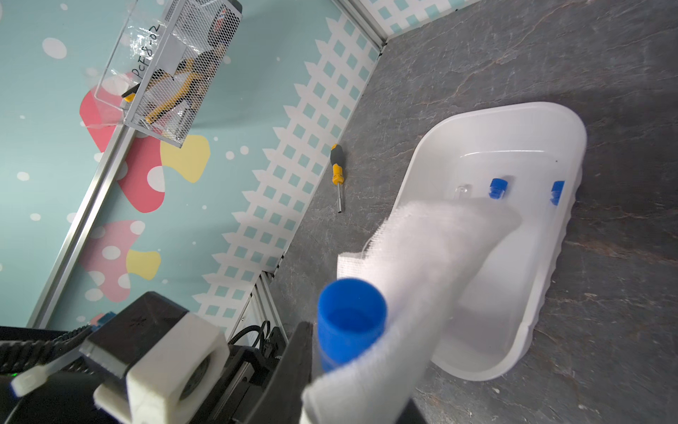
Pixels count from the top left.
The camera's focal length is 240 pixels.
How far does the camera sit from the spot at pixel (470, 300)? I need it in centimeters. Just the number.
26.7
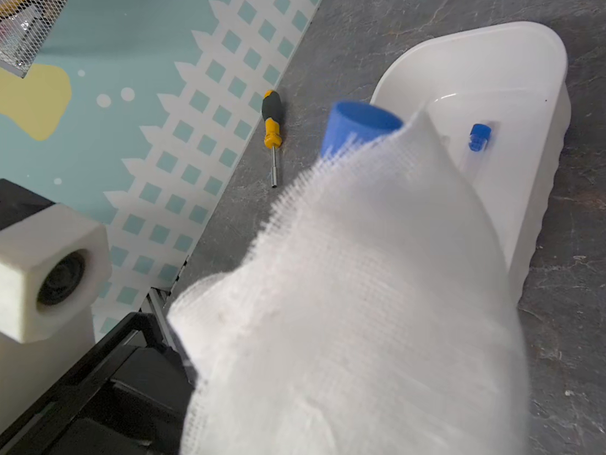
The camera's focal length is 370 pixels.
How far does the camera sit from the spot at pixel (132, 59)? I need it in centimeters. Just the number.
60.0
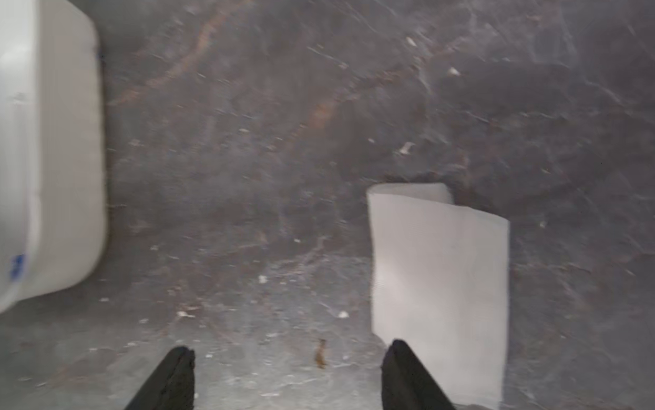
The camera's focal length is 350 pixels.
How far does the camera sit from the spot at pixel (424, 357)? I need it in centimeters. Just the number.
19.8
